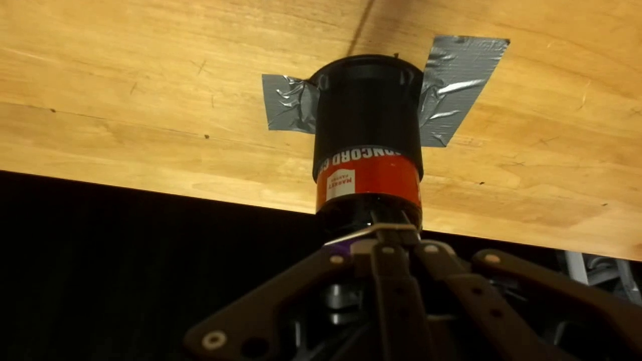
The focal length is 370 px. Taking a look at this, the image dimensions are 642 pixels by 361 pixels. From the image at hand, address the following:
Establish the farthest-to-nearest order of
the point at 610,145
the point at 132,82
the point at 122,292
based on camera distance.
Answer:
the point at 122,292
the point at 610,145
the point at 132,82

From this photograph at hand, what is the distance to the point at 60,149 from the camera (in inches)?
15.20

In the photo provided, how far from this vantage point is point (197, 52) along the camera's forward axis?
0.857 feet

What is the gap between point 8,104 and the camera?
1.071 feet

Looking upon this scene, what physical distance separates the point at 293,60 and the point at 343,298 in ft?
0.626

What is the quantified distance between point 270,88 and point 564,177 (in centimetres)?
31.2

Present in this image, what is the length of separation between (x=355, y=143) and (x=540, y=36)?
0.135 metres

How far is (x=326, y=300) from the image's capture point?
11.9cm

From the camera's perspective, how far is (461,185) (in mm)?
408

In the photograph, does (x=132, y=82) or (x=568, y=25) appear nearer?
(x=568, y=25)

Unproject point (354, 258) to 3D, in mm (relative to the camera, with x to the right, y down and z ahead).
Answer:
(11, 26, 124)

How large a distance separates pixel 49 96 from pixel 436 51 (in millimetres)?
315

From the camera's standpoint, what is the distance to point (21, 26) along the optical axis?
0.250 metres

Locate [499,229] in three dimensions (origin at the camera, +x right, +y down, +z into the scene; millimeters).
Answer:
(245, 66, 511)

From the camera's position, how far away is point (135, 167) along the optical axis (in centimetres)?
41.2

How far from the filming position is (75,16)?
24.0cm

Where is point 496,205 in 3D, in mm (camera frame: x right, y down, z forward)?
(212, 28, 448)

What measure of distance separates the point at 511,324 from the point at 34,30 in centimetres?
32.3

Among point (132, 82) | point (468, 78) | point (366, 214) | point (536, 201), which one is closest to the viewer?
point (366, 214)

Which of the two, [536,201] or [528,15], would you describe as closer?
[528,15]

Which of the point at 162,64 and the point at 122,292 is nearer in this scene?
the point at 162,64

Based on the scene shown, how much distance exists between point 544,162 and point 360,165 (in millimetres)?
229

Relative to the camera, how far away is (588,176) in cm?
37.5
